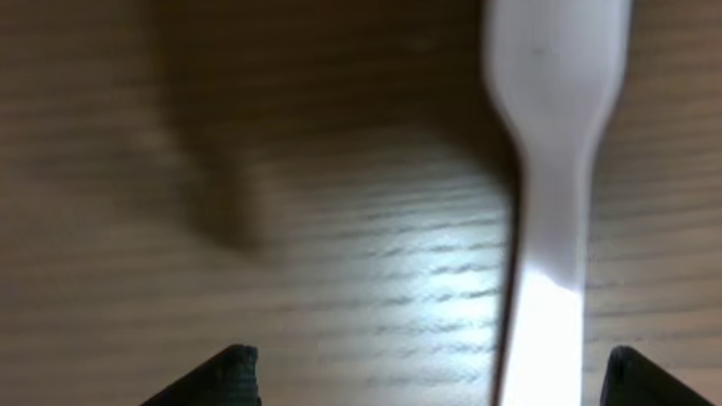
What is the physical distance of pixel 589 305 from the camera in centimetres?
11.9

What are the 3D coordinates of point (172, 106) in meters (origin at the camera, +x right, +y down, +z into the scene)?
(-0.036, -0.019, 0.105)

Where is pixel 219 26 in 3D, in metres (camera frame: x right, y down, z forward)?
(-0.026, -0.033, 0.099)

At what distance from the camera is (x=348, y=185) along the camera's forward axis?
110 millimetres

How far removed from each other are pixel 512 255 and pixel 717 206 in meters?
0.05

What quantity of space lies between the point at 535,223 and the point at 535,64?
3.5 centimetres

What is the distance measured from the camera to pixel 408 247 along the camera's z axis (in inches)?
4.52

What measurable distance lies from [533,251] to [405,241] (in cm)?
2.9

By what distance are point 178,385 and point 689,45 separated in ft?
0.36

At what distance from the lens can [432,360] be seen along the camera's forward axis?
0.13 m

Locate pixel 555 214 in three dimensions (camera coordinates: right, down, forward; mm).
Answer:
(43, 3, 110)

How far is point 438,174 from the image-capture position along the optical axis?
0.355ft

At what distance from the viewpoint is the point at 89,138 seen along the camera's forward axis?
0.11 metres

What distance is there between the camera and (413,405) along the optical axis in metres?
0.13

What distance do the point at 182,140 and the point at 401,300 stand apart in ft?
0.19

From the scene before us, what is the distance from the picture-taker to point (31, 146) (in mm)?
109

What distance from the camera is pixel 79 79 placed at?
104 millimetres

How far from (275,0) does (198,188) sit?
0.04m

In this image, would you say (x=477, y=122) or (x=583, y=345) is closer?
(x=477, y=122)

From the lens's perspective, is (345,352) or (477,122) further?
(345,352)
